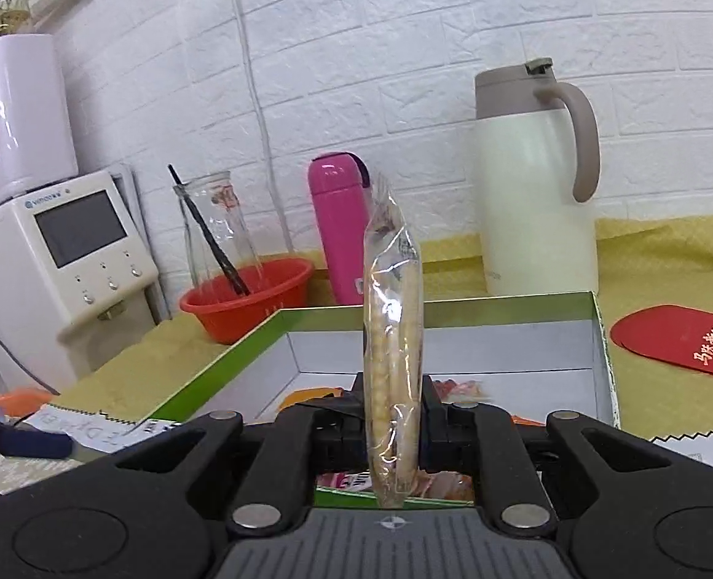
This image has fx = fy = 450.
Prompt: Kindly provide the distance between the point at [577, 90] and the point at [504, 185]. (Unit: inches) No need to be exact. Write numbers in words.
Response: five inches

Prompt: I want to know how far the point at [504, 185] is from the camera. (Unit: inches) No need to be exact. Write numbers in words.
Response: seventeen inches

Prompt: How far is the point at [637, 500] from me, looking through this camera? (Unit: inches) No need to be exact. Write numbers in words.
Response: two inches

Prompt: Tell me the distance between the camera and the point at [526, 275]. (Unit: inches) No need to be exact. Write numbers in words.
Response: eighteen inches

